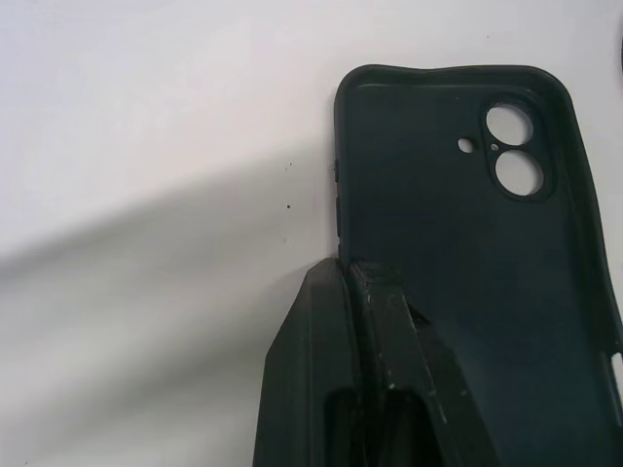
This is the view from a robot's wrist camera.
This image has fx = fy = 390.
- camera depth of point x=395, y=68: 0.116 m.
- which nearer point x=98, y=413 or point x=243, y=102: Point x=98, y=413.
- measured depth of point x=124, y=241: 0.104 m.
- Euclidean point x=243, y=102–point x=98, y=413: 0.093 m.
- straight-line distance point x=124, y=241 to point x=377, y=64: 0.089 m.
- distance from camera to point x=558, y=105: 0.119 m.
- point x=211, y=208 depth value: 0.108 m.
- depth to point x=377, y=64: 0.116 m.
